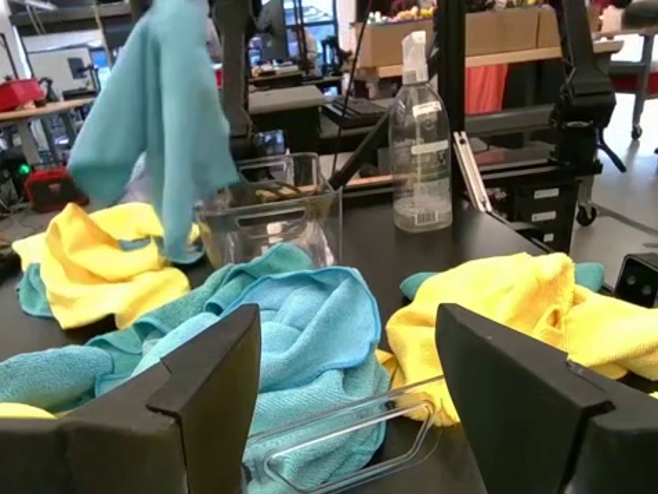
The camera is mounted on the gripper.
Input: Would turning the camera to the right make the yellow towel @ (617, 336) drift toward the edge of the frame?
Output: No.
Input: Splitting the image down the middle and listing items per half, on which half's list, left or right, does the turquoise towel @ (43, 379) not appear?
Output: Right.
